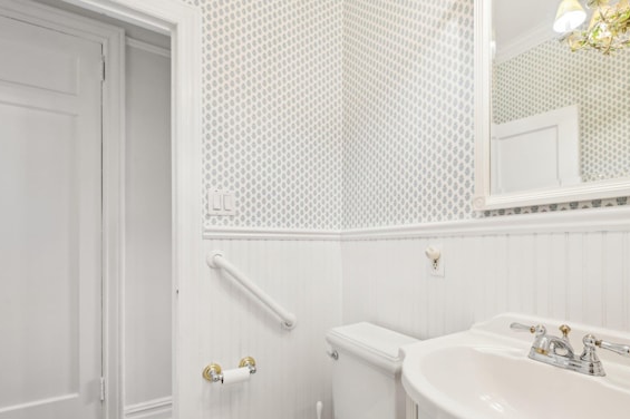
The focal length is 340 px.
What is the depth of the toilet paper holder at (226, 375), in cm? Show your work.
Opposite edges: (202, 377), (256, 366)
Real span ≈ 21.3 cm
Span in pixels = √((256 - 202)² + (377 - 366)²) = 55 px
Depth = focal length · real span / span in pixels = 340 · 21.3 / 55 = 131.7 cm
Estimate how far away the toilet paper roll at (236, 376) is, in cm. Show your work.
Opposite edges: (221, 378), (250, 373)
Real span ≈ 11.4 cm
Span in pixels = √((250 - 221)² + (378 - 373)²) = 29 px
Depth = focal length · real span / span in pixels = 340 · 11.4 / 29 = 133.7 cm
